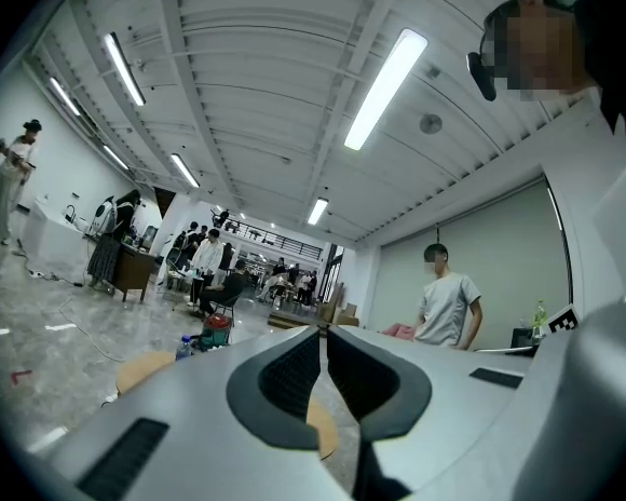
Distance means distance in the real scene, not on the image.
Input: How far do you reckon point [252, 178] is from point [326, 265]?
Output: about 3.44 metres
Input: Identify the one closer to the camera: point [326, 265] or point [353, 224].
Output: point [353, 224]
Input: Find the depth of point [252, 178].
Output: about 3.20 metres
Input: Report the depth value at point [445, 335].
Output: about 0.92 metres
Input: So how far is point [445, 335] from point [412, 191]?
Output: about 2.19 metres
